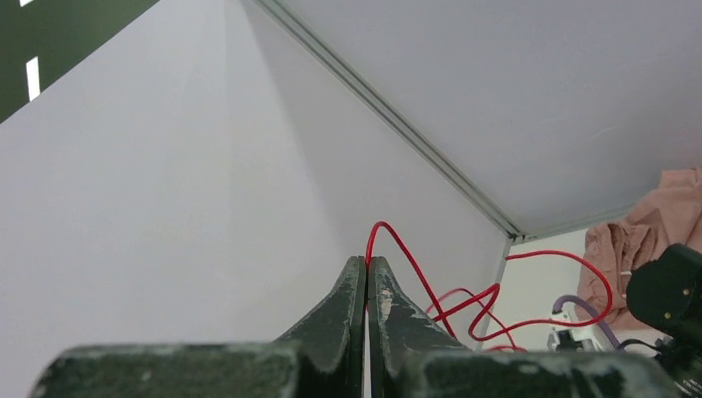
The camera sees pixel (71,260) at a depth of 62.4 cm.
The depth at pixel (646,272) is 34.0 cm.
Seen from the camera, pixel (305,85) lies further off than pixel (34,135) by about 28.0 cm.
Of pixel (17,199) and pixel (623,69), the camera is closer to pixel (17,199).
